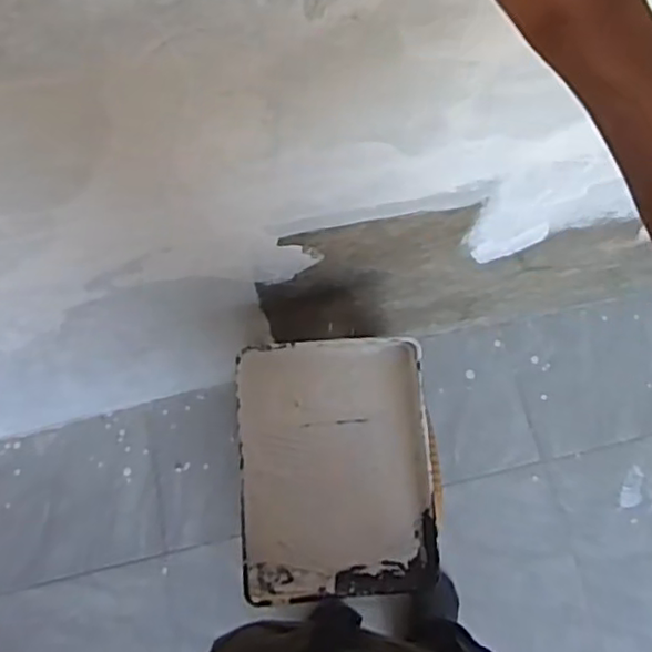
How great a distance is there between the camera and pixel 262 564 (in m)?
1.05

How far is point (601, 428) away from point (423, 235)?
29.71 inches

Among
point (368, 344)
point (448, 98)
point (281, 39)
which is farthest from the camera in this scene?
point (368, 344)

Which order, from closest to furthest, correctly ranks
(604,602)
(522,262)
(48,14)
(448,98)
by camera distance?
(48,14) → (448,98) → (522,262) → (604,602)

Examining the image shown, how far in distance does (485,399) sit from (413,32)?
111.4cm

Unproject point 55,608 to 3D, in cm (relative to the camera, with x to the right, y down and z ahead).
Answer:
(-50.1, 51.7, 143.7)

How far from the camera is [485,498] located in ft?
5.01

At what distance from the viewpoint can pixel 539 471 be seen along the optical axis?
5.020ft

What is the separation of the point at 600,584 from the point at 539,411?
345mm

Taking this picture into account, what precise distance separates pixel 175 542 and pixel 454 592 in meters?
0.55

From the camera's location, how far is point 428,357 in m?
1.57

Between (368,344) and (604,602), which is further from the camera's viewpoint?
(604,602)

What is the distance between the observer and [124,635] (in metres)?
1.44

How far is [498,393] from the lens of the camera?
5.194 feet

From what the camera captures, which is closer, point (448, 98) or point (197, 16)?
point (197, 16)

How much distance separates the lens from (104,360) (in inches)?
50.18

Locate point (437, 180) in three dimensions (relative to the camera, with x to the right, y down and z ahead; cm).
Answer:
(13.7, -17.9, 85.2)

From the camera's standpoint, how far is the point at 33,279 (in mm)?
896

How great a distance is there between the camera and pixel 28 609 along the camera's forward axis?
4.688 ft

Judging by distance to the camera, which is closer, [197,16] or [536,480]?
[197,16]

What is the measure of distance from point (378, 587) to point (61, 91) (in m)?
0.78

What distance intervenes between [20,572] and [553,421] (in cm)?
110.3

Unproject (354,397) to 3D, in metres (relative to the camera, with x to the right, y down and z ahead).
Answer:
(0.045, 0.105, 1.116)
